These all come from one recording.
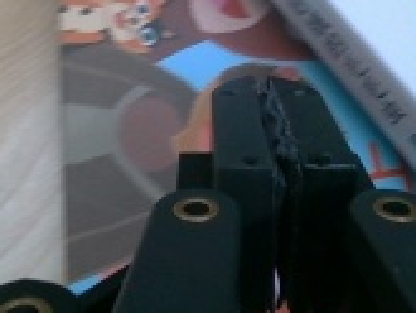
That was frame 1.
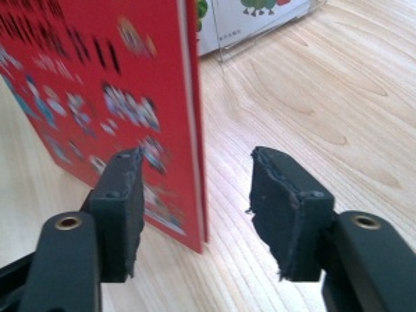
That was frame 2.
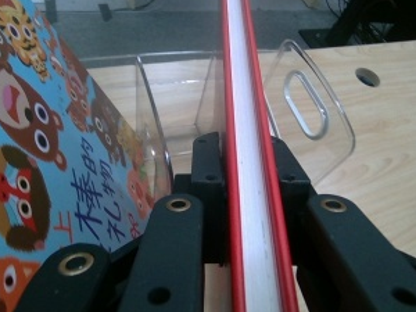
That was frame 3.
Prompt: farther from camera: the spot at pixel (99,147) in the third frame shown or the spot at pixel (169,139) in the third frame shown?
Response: The spot at pixel (169,139) in the third frame shown.

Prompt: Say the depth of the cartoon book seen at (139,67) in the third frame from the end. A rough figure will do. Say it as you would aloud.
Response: One hundred thirty-one millimetres.

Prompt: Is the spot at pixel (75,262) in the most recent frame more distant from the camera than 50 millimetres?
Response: Yes.

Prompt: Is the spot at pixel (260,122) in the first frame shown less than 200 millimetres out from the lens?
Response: Yes.

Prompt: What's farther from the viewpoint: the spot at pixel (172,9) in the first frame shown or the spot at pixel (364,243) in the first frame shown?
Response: The spot at pixel (172,9) in the first frame shown.

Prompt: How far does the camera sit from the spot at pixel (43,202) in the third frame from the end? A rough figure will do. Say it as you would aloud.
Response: One hundred thirty-six millimetres.

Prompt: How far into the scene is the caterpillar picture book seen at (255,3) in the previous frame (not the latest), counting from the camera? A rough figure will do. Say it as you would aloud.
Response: Three hundred thirty-three millimetres.

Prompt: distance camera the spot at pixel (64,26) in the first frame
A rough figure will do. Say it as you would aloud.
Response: One hundred thirty millimetres.

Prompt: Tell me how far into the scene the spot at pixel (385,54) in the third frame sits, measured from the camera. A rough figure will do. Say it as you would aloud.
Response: Six hundred nine millimetres.

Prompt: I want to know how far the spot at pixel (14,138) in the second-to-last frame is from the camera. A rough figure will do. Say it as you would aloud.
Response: Three hundred forty-two millimetres.

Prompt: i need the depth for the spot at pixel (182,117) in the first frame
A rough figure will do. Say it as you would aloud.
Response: One hundred twenty-nine millimetres.

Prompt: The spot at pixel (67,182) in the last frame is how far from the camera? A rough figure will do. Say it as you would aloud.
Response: One hundred sixty-one millimetres.

